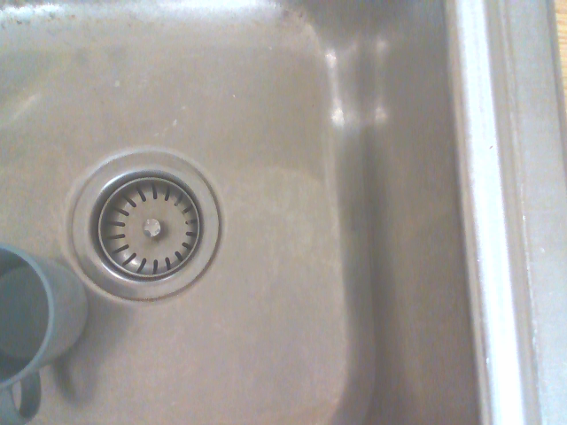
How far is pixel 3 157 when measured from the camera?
28.6 centimetres

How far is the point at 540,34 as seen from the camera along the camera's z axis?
208 mm

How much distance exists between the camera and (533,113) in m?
0.211

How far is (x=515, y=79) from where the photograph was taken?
21.0 cm
